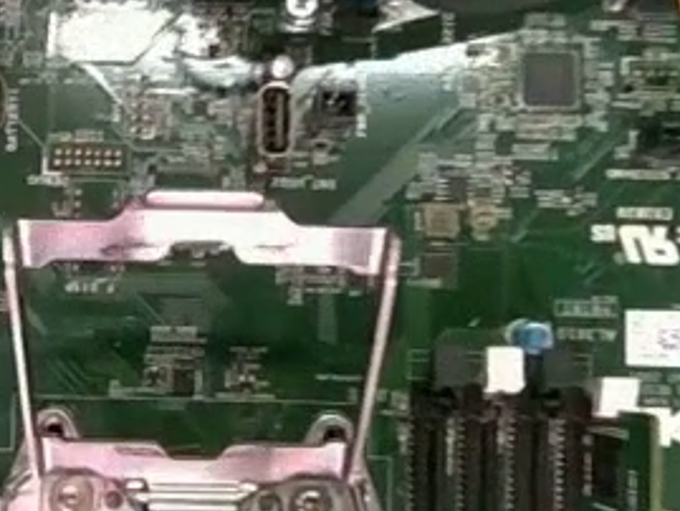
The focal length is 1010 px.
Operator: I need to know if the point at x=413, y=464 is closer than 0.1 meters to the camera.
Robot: Nope.
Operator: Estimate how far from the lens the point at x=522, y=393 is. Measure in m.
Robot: Around 0.199 meters.
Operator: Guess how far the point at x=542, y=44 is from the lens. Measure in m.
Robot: Around 0.220 meters.
